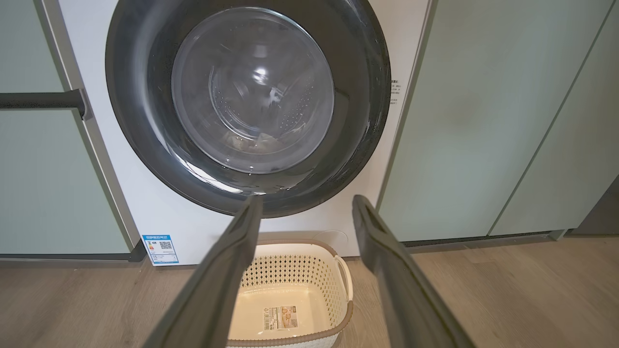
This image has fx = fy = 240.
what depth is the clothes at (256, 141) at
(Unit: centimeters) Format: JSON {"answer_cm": 49.1}
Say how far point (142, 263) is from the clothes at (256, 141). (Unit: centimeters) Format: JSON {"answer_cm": 50.5}
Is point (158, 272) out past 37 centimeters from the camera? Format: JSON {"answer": true}
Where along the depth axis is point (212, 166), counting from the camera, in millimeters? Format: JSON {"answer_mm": 485}
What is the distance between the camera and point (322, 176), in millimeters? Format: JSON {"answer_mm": 486}
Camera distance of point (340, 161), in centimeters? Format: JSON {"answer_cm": 47.5}
